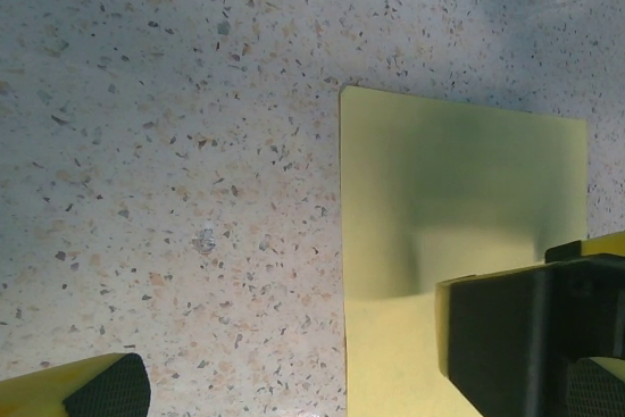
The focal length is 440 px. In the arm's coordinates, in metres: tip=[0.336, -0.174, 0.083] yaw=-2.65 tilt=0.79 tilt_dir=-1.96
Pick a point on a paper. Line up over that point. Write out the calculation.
Paper: at (458, 190)
Spot straight below the gripper: (227, 313)
Offset right in the picture ≈ 0.115 m
Offset up in the picture ≈ 0.046 m
Picture right, in the arm's axes = (cos(yaw), sin(yaw)) = (cos(-2.65), sin(-2.65)) = (-0.882, -0.472)
Picture up, in the arm's axes = (-sin(yaw), cos(yaw)) = (0.472, -0.882)
Move = offset right · picture right + offset up · picture up = 0.115 · (-0.882, -0.472) + 0.046 · (0.472, -0.882) = (-0.080, -0.095) m
Target = tip + move = (0.336, -0.174) + (-0.080, -0.095) = (0.256, -0.269) m
Distance to move = √((-0.080)² + (-0.095)²) = 0.124 m
Lined up before moving (within 0.02 m)? 0.124 ≥ 0.02, so no
